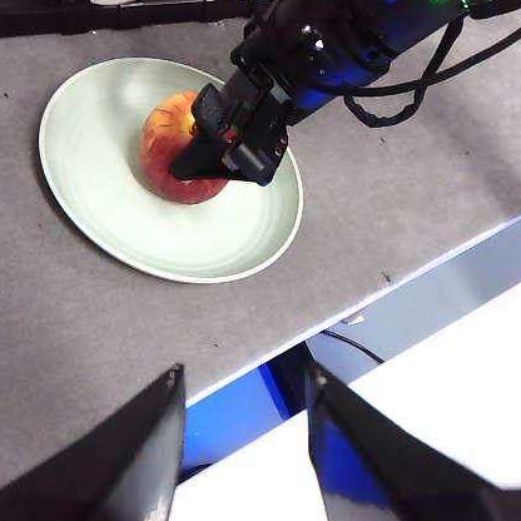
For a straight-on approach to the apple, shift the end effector 5.2 cm to the left and 2.5 cm up.
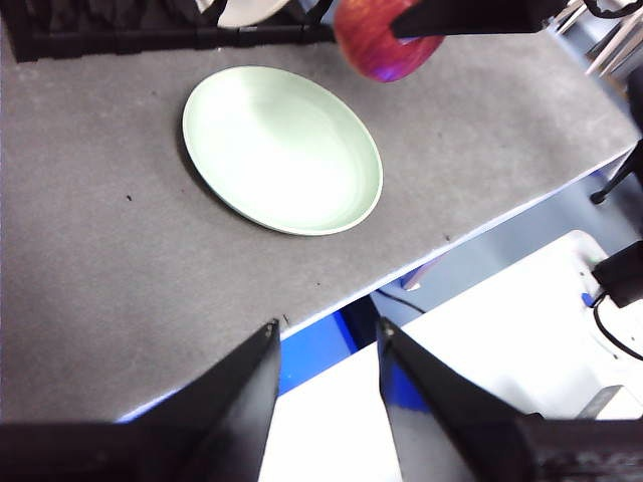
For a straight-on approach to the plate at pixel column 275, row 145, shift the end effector 5.4 cm to the left and 0.2 cm up.
